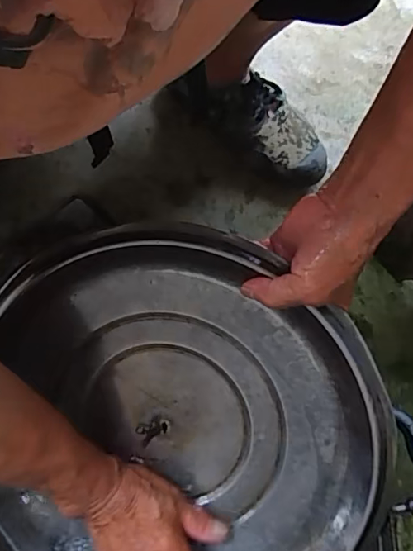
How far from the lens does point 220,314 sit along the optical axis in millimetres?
399

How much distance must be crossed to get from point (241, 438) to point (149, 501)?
0.094 metres

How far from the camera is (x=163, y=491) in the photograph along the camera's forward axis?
0.408m

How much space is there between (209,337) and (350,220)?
0.493ft

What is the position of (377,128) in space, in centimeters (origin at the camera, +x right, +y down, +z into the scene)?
(11.4, -10.0, 33.8)

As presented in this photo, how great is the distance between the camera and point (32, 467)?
331mm

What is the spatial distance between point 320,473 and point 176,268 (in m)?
0.204

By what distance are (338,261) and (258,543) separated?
0.854 feet

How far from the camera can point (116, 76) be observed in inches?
10.04

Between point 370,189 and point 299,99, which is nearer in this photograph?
point 370,189

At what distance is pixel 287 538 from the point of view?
417 mm

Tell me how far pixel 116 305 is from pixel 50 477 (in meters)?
0.142

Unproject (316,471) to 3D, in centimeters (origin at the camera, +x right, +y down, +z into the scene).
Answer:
(8.8, 15.9, 40.7)

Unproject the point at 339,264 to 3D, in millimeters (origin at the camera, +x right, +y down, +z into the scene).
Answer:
(87, -7, 333)

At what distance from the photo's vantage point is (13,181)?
585 millimetres

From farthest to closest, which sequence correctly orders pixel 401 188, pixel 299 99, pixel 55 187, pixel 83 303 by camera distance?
pixel 299 99
pixel 55 187
pixel 83 303
pixel 401 188

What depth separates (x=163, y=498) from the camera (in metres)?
0.404

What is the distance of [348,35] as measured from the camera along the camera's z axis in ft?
2.534

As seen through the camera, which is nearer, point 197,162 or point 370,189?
point 370,189

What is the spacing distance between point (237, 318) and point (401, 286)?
304 millimetres

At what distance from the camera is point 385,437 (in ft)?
1.239

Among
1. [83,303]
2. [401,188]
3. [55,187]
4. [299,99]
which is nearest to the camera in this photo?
[401,188]

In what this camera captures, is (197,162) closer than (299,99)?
Yes
